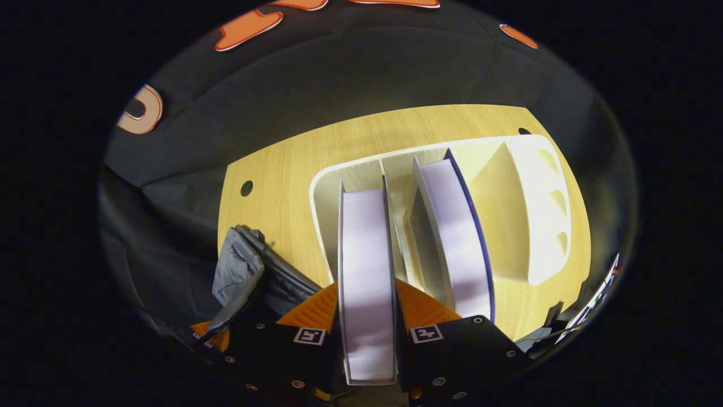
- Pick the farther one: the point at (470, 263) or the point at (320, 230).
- the point at (320, 230)
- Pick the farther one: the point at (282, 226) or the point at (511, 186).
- the point at (282, 226)
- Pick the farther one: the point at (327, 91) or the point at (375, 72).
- the point at (327, 91)
